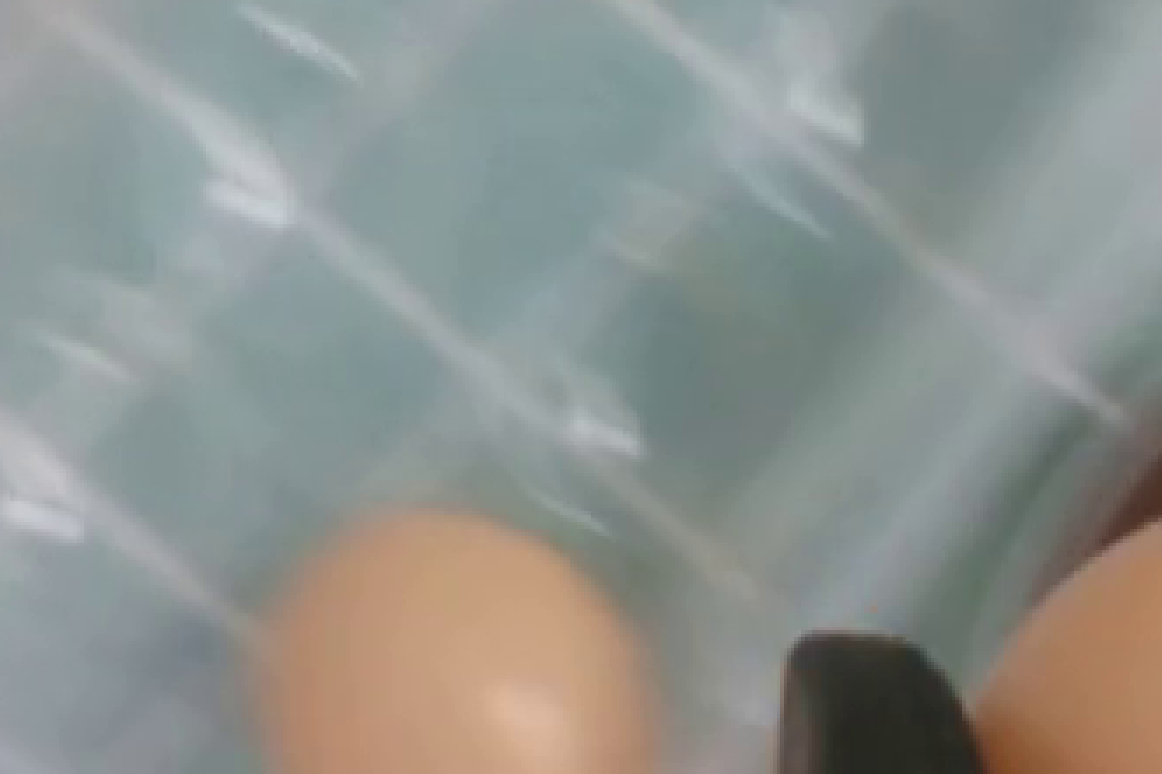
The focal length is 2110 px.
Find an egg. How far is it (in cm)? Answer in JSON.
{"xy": [502, 737], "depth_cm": 10.0}
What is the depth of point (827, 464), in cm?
25.5
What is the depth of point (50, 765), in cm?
26.5
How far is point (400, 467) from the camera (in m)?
0.259
